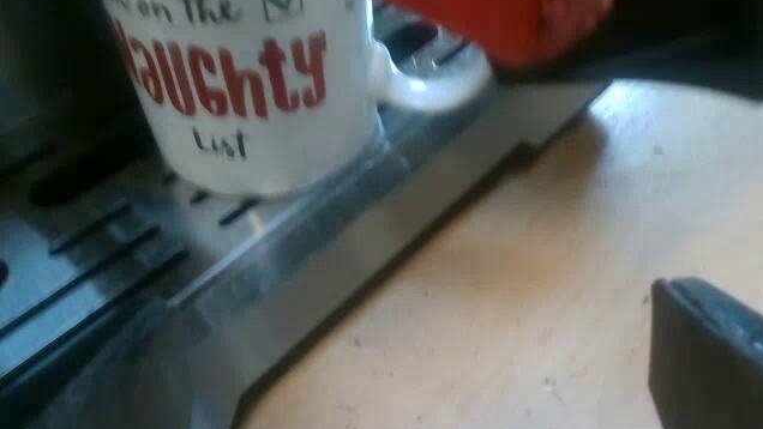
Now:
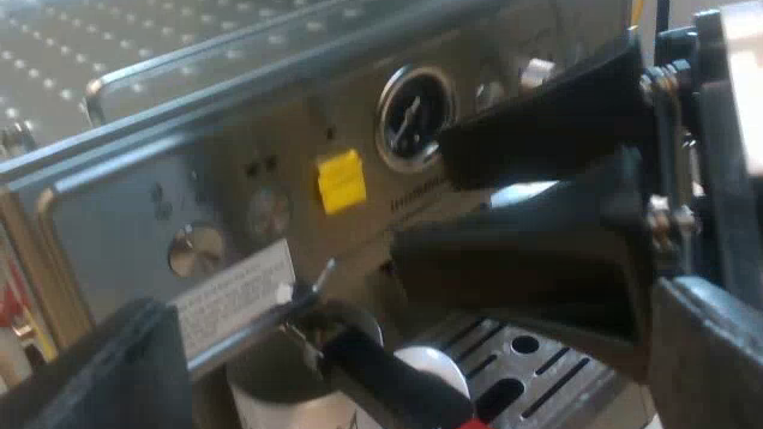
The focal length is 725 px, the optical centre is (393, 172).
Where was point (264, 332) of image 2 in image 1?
out of view
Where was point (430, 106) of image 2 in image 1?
out of view
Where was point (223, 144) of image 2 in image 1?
out of view
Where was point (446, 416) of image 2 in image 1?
out of view
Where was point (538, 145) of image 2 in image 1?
out of view
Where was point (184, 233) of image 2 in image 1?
out of view
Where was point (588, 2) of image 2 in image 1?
out of view
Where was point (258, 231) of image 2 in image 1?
out of view
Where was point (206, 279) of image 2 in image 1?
out of view
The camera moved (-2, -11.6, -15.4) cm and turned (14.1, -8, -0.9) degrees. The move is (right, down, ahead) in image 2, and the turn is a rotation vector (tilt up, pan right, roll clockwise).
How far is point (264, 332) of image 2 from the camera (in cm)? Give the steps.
In image 1: out of view, so can't triangulate
Depth by eye: about 27.6 cm
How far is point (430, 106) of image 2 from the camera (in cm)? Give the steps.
In image 1: out of view, so can't triangulate
Depth by eye: about 30.7 cm
